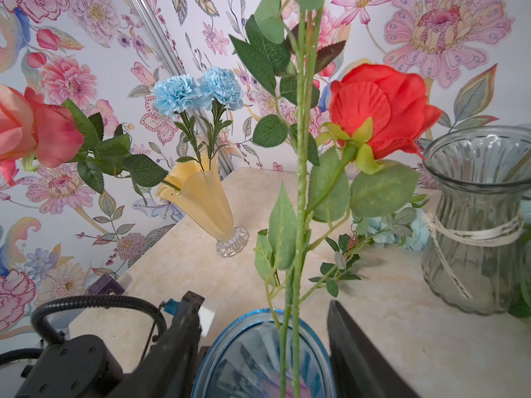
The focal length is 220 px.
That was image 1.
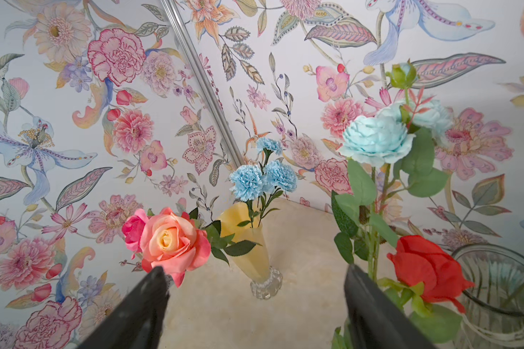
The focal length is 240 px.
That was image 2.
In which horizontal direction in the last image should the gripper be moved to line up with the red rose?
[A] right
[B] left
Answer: A
